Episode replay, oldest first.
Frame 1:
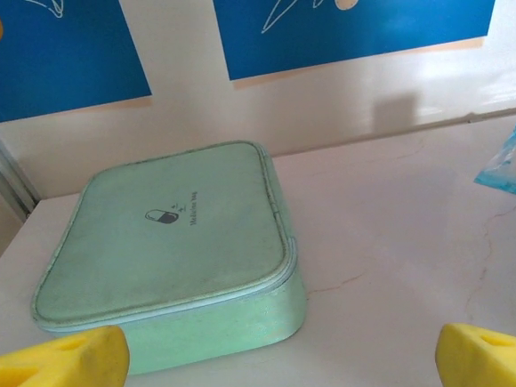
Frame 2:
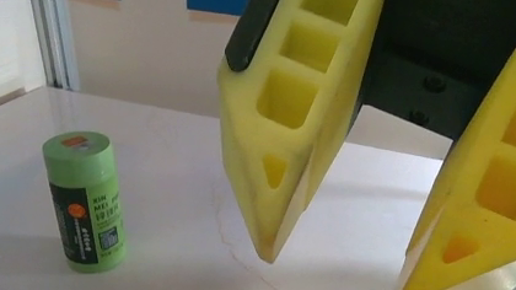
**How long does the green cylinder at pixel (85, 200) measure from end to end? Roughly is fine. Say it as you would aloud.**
eleven centimetres

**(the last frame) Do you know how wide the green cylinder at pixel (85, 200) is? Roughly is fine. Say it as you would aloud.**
five centimetres

